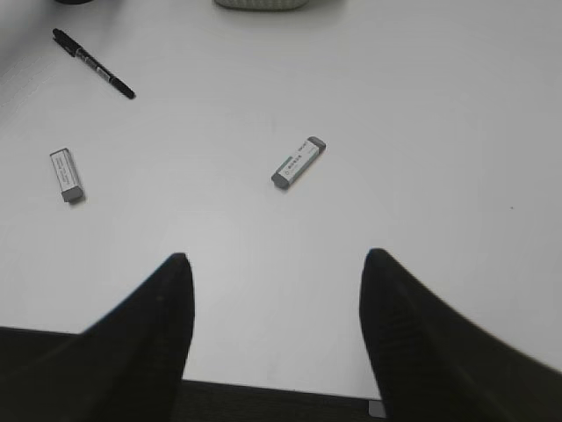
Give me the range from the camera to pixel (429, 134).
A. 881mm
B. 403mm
B.
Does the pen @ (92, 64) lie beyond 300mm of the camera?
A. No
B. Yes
B.
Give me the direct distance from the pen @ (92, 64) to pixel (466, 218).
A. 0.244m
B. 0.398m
B.
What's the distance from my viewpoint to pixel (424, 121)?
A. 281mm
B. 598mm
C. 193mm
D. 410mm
D.
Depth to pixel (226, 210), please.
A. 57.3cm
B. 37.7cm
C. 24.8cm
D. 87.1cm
B.
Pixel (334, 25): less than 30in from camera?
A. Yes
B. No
A.
